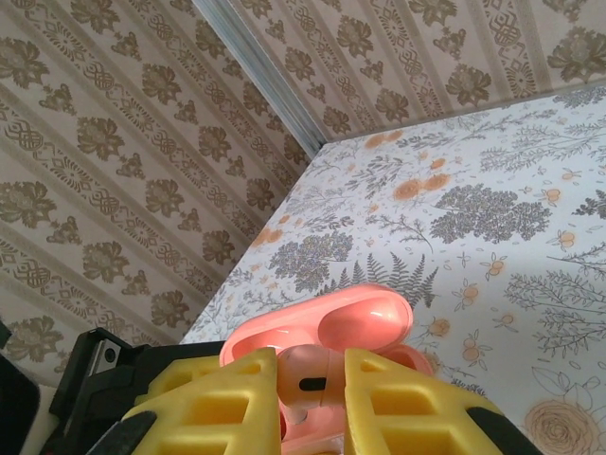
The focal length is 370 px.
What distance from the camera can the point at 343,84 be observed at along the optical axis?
69.1 centimetres

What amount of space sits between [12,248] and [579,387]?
65.4 centimetres

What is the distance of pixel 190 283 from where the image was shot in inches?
26.66

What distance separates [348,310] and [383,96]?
0.622 m

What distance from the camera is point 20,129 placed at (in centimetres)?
51.2

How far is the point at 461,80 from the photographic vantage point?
21.95 inches

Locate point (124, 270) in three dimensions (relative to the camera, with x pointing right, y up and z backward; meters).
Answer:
(-0.298, -0.071, -0.604)

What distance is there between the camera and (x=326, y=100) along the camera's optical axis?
2.458 ft

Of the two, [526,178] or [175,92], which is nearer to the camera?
[526,178]

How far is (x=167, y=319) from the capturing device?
2.131 ft

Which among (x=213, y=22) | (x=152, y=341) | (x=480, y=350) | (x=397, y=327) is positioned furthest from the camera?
(x=213, y=22)

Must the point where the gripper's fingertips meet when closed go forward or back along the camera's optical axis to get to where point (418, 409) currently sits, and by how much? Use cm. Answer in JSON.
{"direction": "back", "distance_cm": 2.2}

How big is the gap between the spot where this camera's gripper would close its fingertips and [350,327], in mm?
25

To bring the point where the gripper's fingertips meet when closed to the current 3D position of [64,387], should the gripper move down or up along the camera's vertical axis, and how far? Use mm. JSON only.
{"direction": "down", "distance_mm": 28}

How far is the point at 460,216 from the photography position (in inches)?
16.44

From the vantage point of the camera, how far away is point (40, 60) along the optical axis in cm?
52.4

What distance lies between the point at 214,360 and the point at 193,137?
60.6 cm

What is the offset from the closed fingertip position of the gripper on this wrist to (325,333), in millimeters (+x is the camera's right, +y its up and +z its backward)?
(5, 4, -19)

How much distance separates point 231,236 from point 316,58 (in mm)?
372

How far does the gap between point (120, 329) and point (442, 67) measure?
65.7 cm

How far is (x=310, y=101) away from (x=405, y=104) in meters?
0.215

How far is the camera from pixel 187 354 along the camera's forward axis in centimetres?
13.7

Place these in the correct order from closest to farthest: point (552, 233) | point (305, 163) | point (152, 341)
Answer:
point (552, 233) → point (152, 341) → point (305, 163)

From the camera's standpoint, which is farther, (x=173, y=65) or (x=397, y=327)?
(x=173, y=65)

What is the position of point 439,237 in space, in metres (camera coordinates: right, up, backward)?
(0.151, -0.011, -0.415)

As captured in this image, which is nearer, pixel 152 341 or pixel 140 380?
pixel 140 380

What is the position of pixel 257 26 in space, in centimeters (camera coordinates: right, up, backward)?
(-9.2, 37.8, -69.2)
